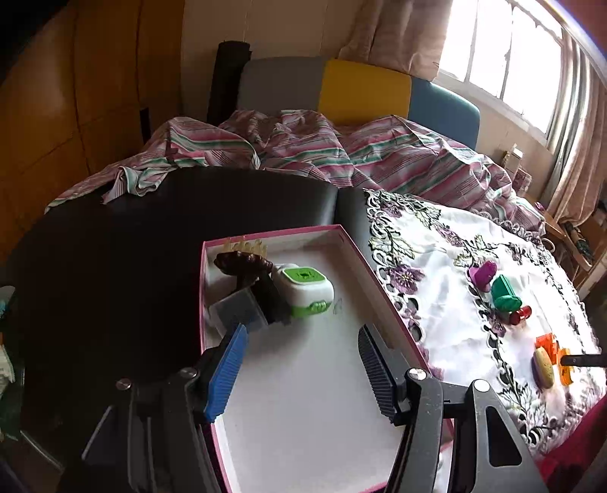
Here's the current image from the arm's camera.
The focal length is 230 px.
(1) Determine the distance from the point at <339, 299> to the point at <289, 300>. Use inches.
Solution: Roughly 3.2 in.
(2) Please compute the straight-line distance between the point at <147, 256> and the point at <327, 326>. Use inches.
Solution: About 10.9 in apart.
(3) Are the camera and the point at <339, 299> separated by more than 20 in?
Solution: no
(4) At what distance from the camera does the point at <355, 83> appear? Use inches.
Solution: 28.9 in.
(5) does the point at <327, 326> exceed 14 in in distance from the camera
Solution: no
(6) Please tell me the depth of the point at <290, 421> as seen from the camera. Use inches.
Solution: Somewhere near 6.7 in.
